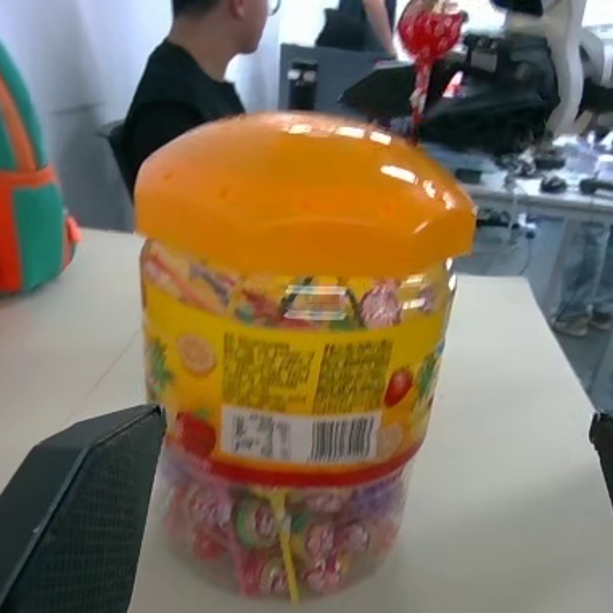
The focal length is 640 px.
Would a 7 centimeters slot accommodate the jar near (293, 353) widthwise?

No.

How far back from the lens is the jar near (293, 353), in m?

Depth: 0.231 meters.

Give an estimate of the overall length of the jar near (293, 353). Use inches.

I make the jar near (293, 353) about 8.5 inches.

